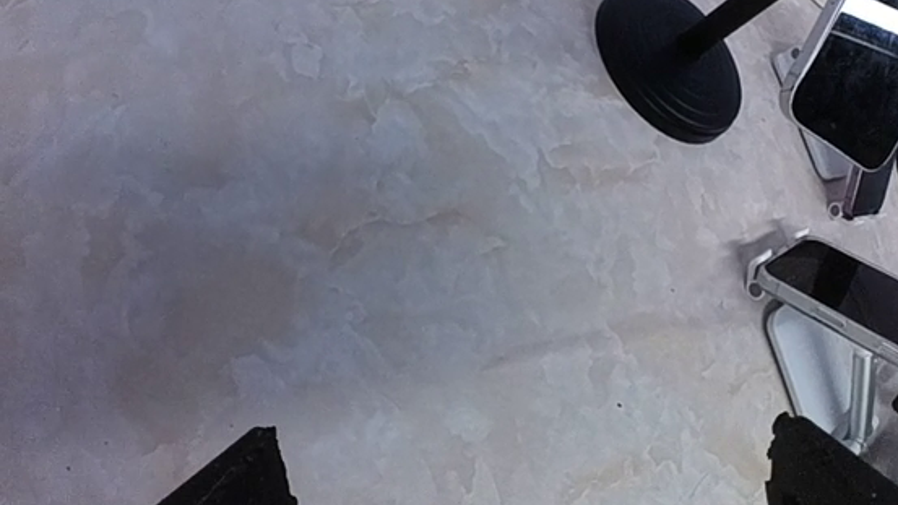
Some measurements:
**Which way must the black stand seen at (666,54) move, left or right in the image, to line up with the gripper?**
left

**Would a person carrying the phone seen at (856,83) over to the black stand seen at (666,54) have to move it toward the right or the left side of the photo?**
left

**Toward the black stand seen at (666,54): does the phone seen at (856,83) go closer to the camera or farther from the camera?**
farther

